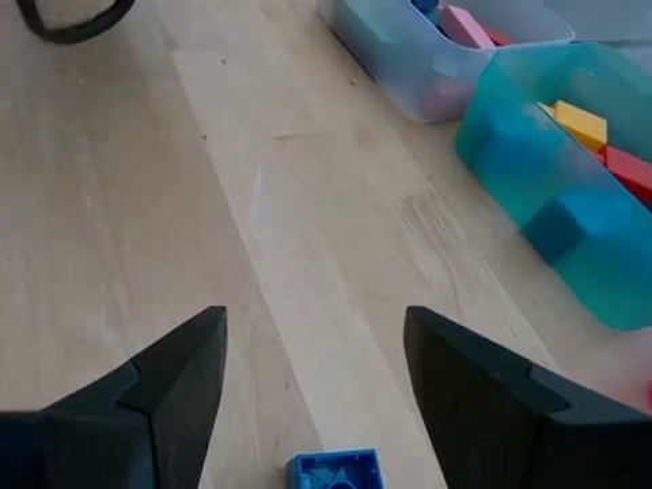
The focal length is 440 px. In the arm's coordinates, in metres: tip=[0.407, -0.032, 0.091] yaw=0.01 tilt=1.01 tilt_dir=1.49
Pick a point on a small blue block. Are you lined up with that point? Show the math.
Small blue block: pixel (330, 469)
Where the gripper would land if lowered vertically: (269, 428)
Gap right in the picture ≈ 0.022 m
Gap up in the picture ≈ -0.017 m
Picture right, in the arm's axes = (cos(yaw), sin(yaw)) = (cos(0.01), sin(0.01)) = (1.000, 0.010)
Picture up, in the arm's axes = (-sin(yaw), cos(yaw)) = (-0.010, 1.000)
Move = gap right × picture right + gap up × picture up = 0.022 × (1.000, 0.010) + (-0.017) × (-0.010, 1.000) = (0.022, -0.017) m
Target = tip + move = (0.407, -0.032) + (0.022, -0.017) = (0.429, -0.049) m
Distance to move = √(0.022² + (-0.017)²) = 0.028 m
Lined up (within 0.02 m)? 0.028 ≥ 0.02, so no
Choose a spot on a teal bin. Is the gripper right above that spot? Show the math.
Teal bin: pixel (635, 276)
Where the gripper would land if lowered vertically: (269, 428)
Gap right in the picture ≈ 0.190 m
Gap up in the picture ≈ 0.075 m
Picture right, in the arm's axes = (cos(yaw), sin(yaw)) = (cos(0.01), sin(0.01)) = (1.000, 0.010)
Picture up, in the arm's axes = (-sin(yaw), cos(yaw)) = (-0.010, 1.000)
Move = gap right × picture right + gap up × picture up = 0.190 × (1.000, 0.010) + 0.075 × (-0.010, 1.000) = (0.189, 0.077) m
Target = tip + move = (0.407, -0.032) + (0.189, 0.077) = (0.596, 0.045) m
Distance to move = √(0.189² + 0.077²) = 0.204 m
Lined up (within 0.02 m)? 0.204 ≥ 0.02, so no
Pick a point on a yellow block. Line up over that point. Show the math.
Yellow block: pixel (587, 127)
Where the gripper would land if lowered vertically: (269, 428)
Gap right in the picture ≈ 0.225 m
Gap up in the picture ≈ 0.207 m
Picture right, in the arm's axes = (cos(yaw), sin(yaw)) = (cos(0.01), sin(0.01)) = (1.000, 0.010)
Picture up, in the arm's axes = (-sin(yaw), cos(yaw)) = (-0.010, 1.000)
Move = gap right × picture right + gap up × picture up = 0.225 × (1.000, 0.010) + 0.207 × (-0.010, 1.000) = (0.223, 0.209) m
Target = tip + move = (0.407, -0.032) + (0.223, 0.209) = (0.630, 0.177) m
Distance to move = √(0.223² + 0.209²) = 0.306 m
Lined up to begin with (within 0.02 m)? 0.306 ≥ 0.02, so no
